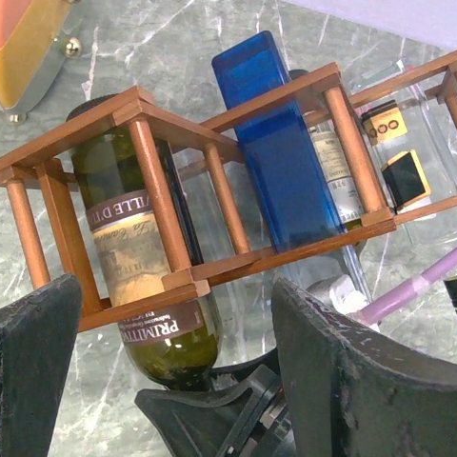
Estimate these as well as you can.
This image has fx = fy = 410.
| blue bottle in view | True. |
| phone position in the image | Not visible. |
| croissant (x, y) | Can't see any croissant. |
